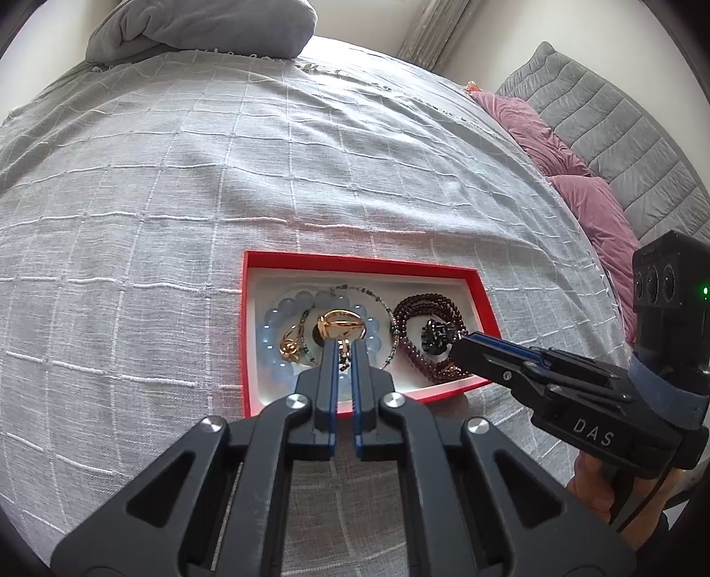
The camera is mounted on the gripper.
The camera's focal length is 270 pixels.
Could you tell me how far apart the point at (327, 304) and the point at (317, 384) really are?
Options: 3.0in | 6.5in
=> 3.0in
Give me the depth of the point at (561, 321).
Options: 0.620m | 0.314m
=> 0.314m
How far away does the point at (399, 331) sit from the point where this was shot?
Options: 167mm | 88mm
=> 167mm
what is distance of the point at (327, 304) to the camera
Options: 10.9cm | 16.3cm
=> 16.3cm
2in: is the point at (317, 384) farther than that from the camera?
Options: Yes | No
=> Yes
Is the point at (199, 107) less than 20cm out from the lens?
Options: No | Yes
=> No
